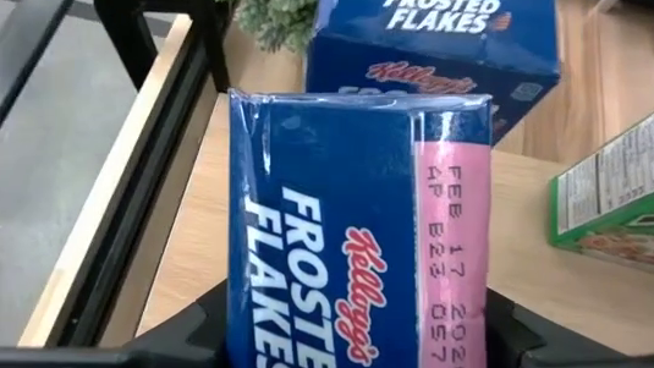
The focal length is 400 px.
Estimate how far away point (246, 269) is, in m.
0.063
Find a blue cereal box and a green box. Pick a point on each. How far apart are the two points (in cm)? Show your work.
Blue cereal box: pixel (429, 36), depth ≈ 11.2 cm
Green box: pixel (625, 195), depth ≈ 17.8 cm
Difference across the image ≈ 11.7 cm
Depth difference = 17.8 - 11.2 = 6.6 cm
Distance = √(difference across the image² + depth difference²) = √(11.7² + 6.6²) = 13.4 cm
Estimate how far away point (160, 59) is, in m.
0.293
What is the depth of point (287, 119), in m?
0.062
